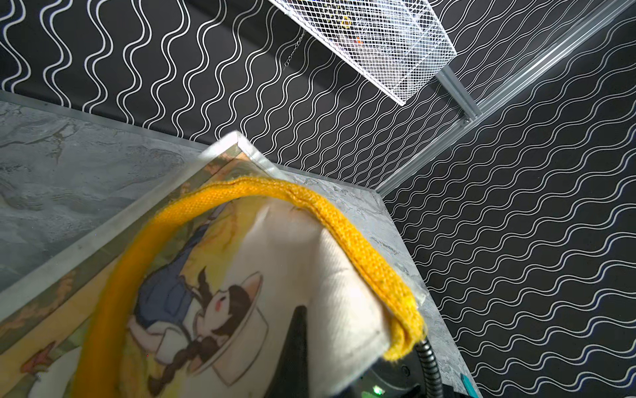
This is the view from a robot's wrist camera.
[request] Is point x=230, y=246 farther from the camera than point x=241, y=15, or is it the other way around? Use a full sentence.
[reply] In this photo, of point x=230, y=246 and point x=241, y=15, the more distant one is point x=241, y=15.
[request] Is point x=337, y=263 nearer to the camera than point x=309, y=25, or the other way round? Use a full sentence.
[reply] Of point x=337, y=263 and point x=309, y=25, the one nearer the lens is point x=337, y=263.
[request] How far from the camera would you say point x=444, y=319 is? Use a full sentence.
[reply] Point x=444, y=319 lies at roughly 688 millimetres from the camera.
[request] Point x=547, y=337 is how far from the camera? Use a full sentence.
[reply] Point x=547, y=337 has a depth from the camera of 525 millimetres.
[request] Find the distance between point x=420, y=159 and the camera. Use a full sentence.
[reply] The depth of point x=420, y=159 is 818 millimetres.
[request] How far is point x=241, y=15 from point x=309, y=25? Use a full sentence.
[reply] The Euclidean distance from point x=241, y=15 to point x=309, y=25 measures 162 millimetres.
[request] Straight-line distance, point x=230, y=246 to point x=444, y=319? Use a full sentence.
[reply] The actual distance between point x=230, y=246 and point x=444, y=319 is close to 788 millimetres.
